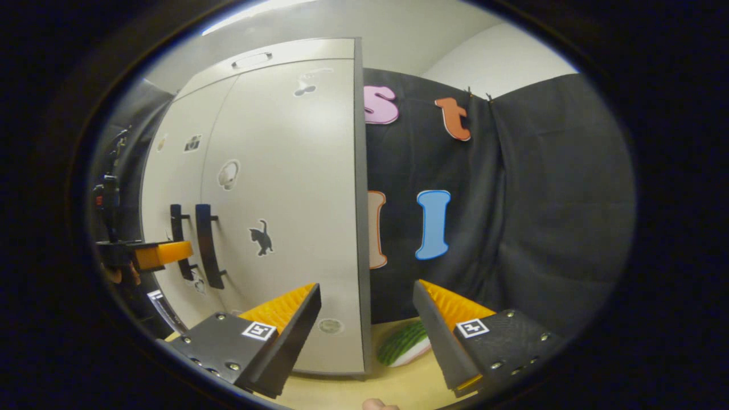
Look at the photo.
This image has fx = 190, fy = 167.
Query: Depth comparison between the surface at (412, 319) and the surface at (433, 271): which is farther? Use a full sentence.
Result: Out of the surface at (412, 319) and the surface at (433, 271), the one further from the camera is the surface at (433, 271).
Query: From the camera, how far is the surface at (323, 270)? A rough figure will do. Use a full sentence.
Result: Looking through the camera, the surface at (323, 270) is about 24 centimetres away.
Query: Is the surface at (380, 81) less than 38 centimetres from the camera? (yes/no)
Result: no
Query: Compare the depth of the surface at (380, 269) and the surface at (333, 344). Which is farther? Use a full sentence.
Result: Between the surface at (333, 344) and the surface at (380, 269), the one that lies farther from the camera is the surface at (380, 269).
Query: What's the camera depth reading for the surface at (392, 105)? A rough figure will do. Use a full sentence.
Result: The estimated depth of the surface at (392, 105) from the camera is 62 centimetres.
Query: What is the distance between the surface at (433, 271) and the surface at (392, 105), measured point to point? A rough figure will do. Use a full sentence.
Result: Going straight from the surface at (433, 271) to the surface at (392, 105) covers 80 centimetres.
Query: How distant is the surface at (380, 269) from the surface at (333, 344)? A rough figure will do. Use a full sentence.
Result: Measured point to point, the surface at (333, 344) and the surface at (380, 269) are 41 centimetres apart.
